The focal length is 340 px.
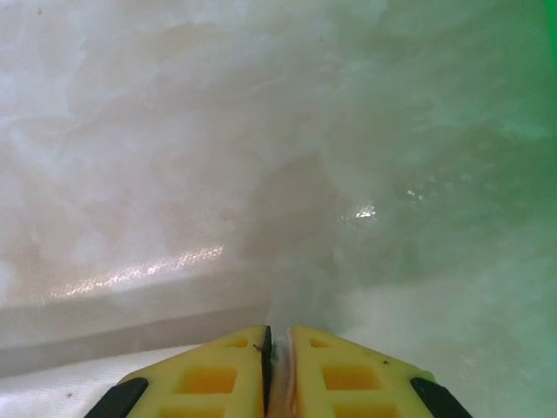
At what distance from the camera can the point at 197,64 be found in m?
0.102

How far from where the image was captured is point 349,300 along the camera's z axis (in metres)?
0.108

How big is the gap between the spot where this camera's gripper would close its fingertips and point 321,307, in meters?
0.021

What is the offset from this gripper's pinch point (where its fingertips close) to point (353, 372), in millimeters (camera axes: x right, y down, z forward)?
(15, -2, -22)

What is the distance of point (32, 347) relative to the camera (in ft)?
0.384

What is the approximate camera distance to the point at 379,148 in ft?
0.332

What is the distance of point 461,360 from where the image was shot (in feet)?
0.353

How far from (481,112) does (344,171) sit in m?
0.043

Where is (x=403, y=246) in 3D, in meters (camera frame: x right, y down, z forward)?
(0.038, 0.010, 0.104)

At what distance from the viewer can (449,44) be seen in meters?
0.096

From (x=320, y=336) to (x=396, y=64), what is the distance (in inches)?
3.07

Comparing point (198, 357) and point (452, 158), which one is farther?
point (452, 158)

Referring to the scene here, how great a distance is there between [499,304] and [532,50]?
0.074 metres

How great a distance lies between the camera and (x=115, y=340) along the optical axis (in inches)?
4.51

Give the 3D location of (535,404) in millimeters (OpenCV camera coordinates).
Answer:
(81, 61, 108)

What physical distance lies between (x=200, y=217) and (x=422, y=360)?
8.4 centimetres

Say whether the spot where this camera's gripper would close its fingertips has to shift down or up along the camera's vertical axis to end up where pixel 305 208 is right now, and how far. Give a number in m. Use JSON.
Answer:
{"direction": "up", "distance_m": 0.037}

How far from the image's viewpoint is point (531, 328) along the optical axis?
0.344ft

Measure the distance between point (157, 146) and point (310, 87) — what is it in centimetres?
5.0

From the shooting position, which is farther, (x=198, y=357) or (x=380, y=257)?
(x=380, y=257)

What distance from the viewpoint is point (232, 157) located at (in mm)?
105

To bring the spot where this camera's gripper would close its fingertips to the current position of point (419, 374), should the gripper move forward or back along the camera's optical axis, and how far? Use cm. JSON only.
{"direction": "back", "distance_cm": 2.8}

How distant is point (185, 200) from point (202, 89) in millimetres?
34

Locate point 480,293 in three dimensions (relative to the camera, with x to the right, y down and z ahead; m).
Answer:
(0.062, 0.025, 0.105)
